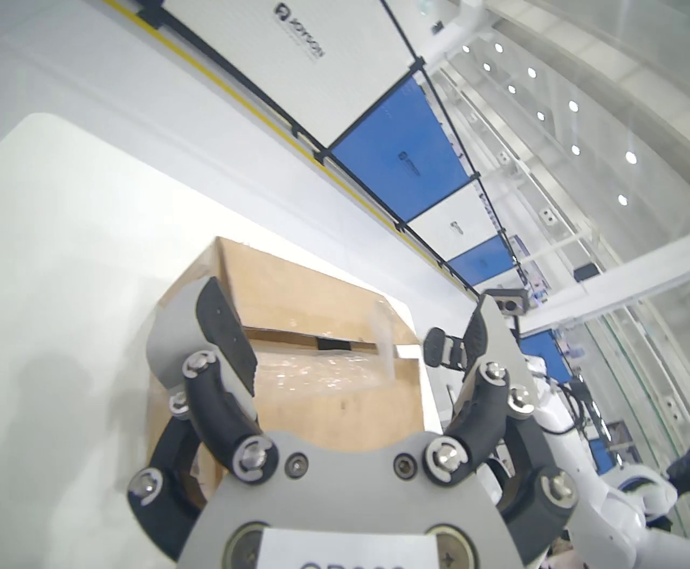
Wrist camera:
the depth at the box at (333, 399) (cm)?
about 25.8 cm
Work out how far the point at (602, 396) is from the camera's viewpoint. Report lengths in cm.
about 447.5 cm
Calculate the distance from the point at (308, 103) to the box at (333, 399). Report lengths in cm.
about 239.0 cm
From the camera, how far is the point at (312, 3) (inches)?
about 59.1 in
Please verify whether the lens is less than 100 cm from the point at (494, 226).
no
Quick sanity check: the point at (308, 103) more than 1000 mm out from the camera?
yes
